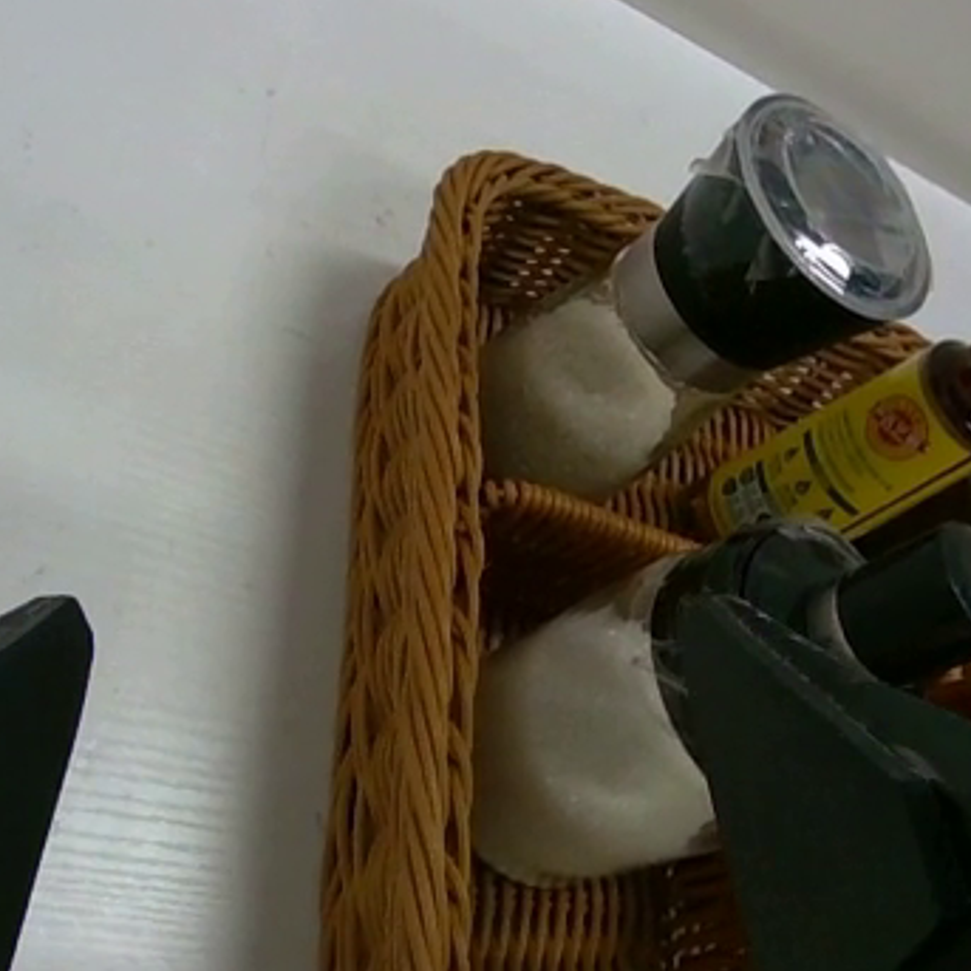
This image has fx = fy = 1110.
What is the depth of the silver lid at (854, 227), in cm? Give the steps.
Real size ≈ 6.2 cm
Edge pixels: (750, 106), (919, 304)
Size in pixels = sqrt((919 - 750)^2 + (304 - 106)^2) = 260 px
Distance = focal length * real size / size in pixels = 1110 * 6.2 / 260 = 26.5 cm
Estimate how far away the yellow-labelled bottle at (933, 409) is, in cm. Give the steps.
Real size ≈ 3.6 cm
Edge pixels: (908, 363), (969, 475)
Size in pixels = sqrt((969 - 908)^2 + (475 - 363)^2) = 128 px
Distance = focal length * real size / size in pixels = 1110 * 3.6 / 128 = 31.2 cm
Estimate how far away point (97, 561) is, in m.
0.278
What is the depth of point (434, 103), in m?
0.428
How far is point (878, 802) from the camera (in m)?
0.086
